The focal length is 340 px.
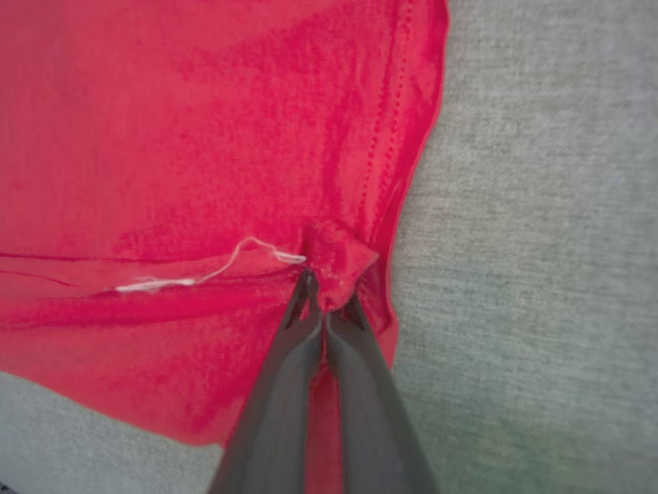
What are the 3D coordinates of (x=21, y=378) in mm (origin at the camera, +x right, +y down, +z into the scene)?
(-141, 61, 143)

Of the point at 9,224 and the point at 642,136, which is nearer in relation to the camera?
the point at 642,136

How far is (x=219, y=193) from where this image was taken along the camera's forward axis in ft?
0.360

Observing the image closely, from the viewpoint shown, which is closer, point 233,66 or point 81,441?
point 233,66

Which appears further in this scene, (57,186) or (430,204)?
(57,186)

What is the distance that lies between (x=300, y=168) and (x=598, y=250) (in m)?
0.081

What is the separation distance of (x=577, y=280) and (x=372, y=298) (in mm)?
51

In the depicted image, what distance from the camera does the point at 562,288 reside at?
0.284 ft

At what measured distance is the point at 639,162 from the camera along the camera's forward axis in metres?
0.083

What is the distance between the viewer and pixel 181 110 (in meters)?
0.113

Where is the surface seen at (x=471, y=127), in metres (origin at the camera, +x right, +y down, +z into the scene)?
(0.038, -0.032, 0.092)

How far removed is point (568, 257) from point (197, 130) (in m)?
0.116

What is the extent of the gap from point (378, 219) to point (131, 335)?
100 millimetres

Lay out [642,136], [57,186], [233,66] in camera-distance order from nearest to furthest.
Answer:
[642,136] → [233,66] → [57,186]

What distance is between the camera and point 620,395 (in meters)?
0.083

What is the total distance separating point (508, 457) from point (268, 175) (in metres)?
0.104

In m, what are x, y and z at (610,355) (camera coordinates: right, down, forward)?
(0.069, 0.027, 0.084)

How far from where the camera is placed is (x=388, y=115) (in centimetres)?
9.5

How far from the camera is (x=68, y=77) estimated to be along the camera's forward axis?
0.419ft

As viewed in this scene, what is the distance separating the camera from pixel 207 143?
111mm

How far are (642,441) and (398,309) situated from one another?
0.066 m

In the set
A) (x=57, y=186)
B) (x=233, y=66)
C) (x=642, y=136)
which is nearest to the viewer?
(x=642, y=136)

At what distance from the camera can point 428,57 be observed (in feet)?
0.303
